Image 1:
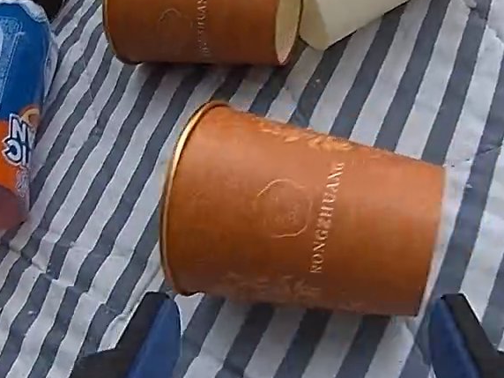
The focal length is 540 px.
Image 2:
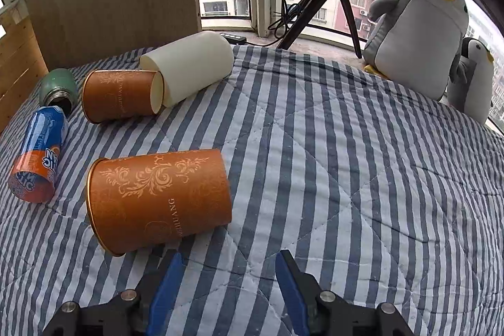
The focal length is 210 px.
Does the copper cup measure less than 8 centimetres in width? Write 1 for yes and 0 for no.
1

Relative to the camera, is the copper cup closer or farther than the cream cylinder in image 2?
closer

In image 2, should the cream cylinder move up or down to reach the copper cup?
down

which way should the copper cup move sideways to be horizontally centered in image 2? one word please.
right

